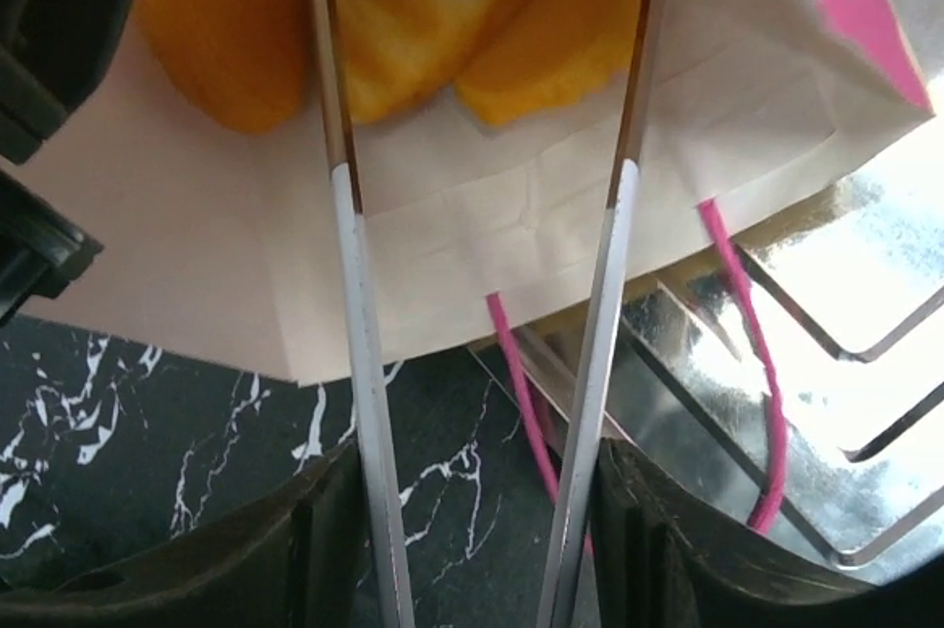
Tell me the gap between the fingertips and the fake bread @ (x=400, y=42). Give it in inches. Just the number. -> 5.2
